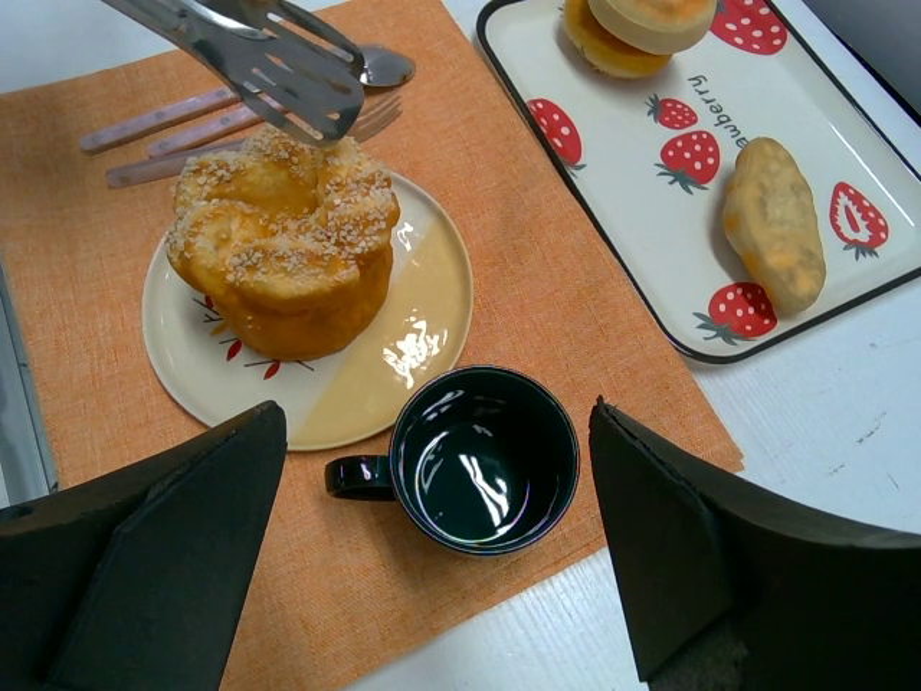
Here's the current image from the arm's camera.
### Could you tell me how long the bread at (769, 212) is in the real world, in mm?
130 mm

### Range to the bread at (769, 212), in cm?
37.6 cm

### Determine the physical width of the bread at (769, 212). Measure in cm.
6.1 cm

